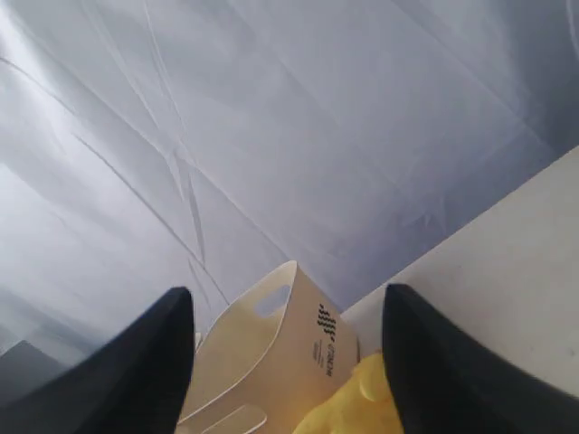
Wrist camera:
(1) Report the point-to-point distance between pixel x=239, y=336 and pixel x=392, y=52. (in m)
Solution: 0.505
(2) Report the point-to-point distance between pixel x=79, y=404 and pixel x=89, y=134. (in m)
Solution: 0.839
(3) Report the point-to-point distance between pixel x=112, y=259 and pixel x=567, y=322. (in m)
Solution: 0.798
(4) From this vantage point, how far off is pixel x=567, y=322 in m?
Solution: 0.404
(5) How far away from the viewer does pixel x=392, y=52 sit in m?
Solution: 0.721
